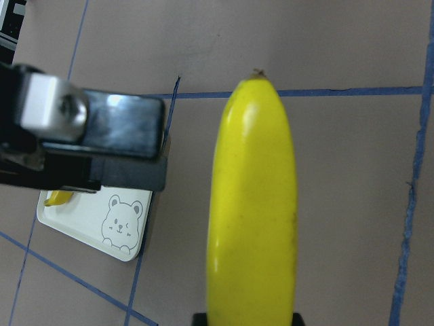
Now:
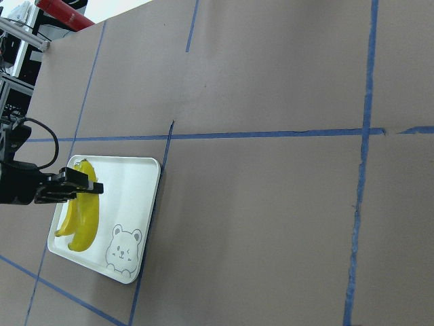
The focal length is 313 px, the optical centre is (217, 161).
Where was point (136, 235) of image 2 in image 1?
[136, 207]
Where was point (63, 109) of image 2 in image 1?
[50, 63]
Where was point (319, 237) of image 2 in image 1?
[361, 218]
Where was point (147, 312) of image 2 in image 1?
[150, 294]
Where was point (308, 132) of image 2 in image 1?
[349, 90]
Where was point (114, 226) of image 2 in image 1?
[110, 197]
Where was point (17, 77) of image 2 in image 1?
[1, 31]
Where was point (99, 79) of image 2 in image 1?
[90, 29]
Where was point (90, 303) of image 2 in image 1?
[85, 280]
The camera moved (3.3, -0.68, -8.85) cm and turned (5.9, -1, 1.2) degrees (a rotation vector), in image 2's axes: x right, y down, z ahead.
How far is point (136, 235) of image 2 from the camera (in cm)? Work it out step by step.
In image 1: (136, 207)
Lens distortion: small
Corrected for the turn = (136, 207) rotated by (-5.9, 1, -1.2) degrees = (142, 242)
Disparity in y = 242 − 235 = 7 px, too small to triangulate
Estimated depth ≈ 67.1 cm
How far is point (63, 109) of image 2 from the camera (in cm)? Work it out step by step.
In image 1: (50, 63)
Lens distortion: small
Corrected for the turn = (50, 63) rotated by (-5.9, 1, -1.2) degrees = (59, 101)
Disparity in y = 101 − 109 = -8 px, too small to triangulate
Estimated depth ≈ 102.9 cm
